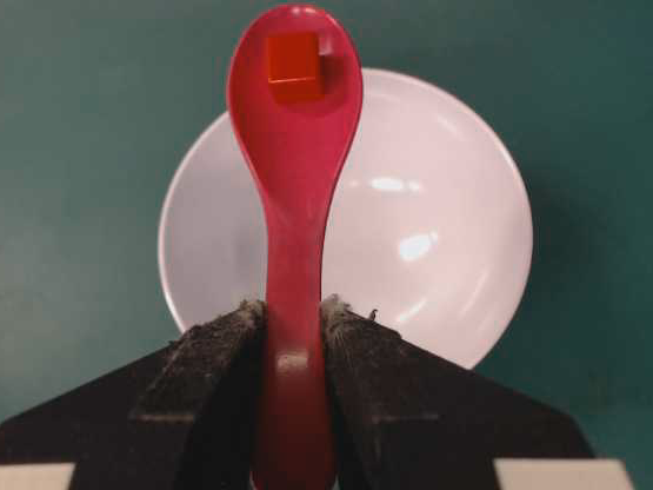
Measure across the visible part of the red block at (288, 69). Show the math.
Actual size ≈ 1.2 cm
Edges: (266, 71), (322, 66)
Apparent size = √((322 − 266)² + (71 − 66)²) = 56 px
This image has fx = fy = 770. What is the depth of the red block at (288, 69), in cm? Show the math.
Depth = focal length × actual size / apparent size = 770 × 1.2 / 56 = 16.5 cm
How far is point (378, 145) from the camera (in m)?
0.37
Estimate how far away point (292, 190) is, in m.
0.17
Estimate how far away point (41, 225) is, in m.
0.41
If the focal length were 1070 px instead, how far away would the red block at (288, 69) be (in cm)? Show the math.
Depth = focal length × actual size / apparent size = 1070 × 1.2 / 56 = 22.9 cm
